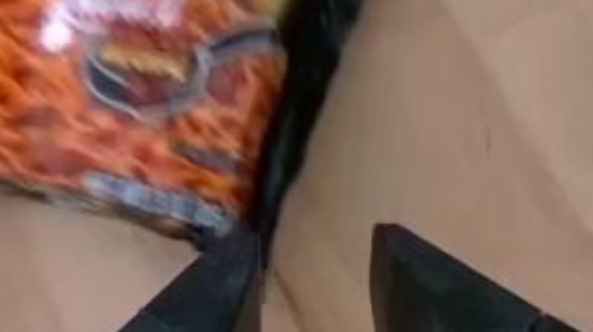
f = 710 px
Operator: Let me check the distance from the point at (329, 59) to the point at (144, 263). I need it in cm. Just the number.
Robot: 6.2
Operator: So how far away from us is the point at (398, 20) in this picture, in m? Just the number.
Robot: 0.172
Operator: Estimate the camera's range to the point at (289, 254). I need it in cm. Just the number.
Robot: 16.0
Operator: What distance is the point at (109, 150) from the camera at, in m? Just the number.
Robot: 0.134
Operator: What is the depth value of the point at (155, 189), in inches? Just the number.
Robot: 5.2
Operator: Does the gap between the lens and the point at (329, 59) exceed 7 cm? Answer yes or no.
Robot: Yes.
